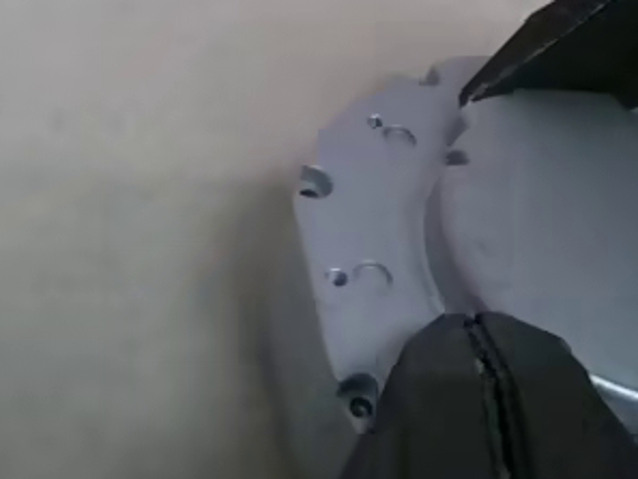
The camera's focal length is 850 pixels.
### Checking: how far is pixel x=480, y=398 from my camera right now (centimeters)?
The camera is 7.3 cm from pixel x=480, y=398.

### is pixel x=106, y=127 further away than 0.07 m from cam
yes

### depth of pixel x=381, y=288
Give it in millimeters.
It's 114 mm away.

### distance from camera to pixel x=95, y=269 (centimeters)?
Estimated at 14.1 cm.

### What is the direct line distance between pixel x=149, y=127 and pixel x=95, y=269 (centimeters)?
Around 3.6 cm.

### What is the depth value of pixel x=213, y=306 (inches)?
The camera is 5.6 in from pixel x=213, y=306.

